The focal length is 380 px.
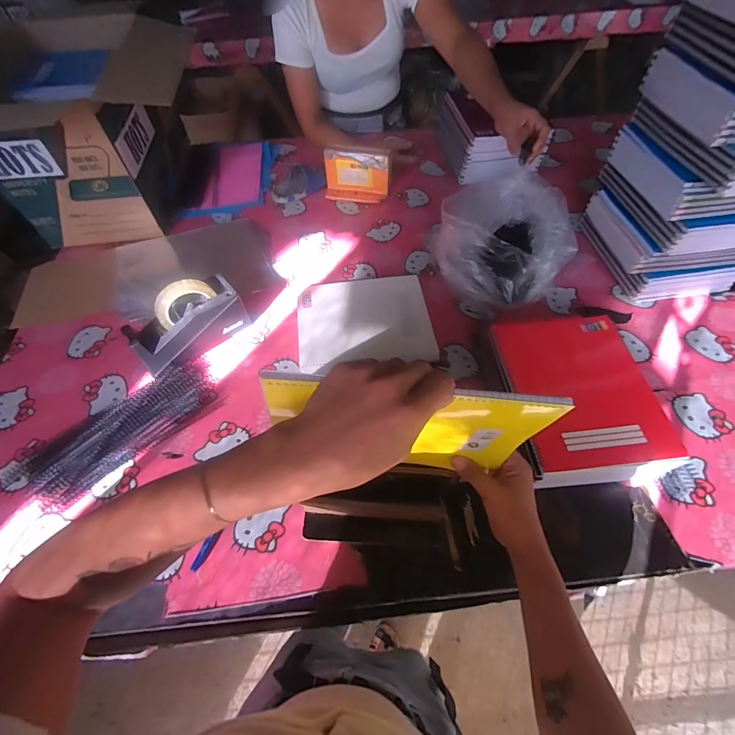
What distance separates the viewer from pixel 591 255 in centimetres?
82.6

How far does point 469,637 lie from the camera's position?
3.890ft

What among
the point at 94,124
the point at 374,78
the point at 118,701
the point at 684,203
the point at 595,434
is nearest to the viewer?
the point at 595,434

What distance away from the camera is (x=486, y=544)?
52.8 cm

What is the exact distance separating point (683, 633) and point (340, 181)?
1761mm

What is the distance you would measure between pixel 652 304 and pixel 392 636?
3.906ft

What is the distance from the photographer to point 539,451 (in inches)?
20.47

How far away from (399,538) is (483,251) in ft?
1.69

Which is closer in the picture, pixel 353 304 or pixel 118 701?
pixel 353 304

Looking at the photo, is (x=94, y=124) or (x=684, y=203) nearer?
(x=684, y=203)

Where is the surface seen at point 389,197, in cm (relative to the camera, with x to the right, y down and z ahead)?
(5.8, -45.4, 100.7)

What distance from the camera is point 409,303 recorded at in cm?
73.6

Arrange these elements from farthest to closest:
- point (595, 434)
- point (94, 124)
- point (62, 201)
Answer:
point (62, 201) → point (94, 124) → point (595, 434)

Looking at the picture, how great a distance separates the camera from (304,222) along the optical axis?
95.3 cm

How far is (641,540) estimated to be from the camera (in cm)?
53.0

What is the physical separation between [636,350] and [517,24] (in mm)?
1991

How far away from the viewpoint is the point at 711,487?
1.862 feet

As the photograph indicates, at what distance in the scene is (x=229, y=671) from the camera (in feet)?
4.00

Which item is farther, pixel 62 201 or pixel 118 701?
pixel 118 701

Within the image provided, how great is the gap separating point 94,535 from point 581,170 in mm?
1331

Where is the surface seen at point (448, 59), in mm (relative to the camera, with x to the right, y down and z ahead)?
(185, -702, 857)

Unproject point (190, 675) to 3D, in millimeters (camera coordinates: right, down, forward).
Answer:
(-585, 1014, 1240)

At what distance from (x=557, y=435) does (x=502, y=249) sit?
1.191 feet
